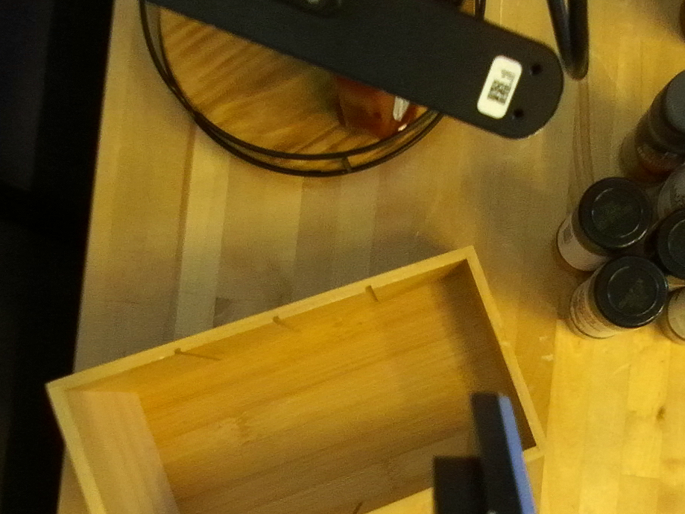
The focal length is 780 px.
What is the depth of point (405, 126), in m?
0.554
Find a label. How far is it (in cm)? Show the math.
Position in the image: (503, 78)
Endpoints: (488, 115), (511, 58)
Apparent span = sqrt((511 - 488)^2 + (115 - 58)^2) = 61 px
Actual span ≈ 1.9 cm
Depth = focal length * actual span / apparent span = 780 * 1.9 / 61 = 24.3 cm
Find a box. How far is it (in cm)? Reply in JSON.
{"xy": [264, 428], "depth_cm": 57.2}
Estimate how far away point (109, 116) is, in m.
0.594
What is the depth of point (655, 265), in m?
0.479
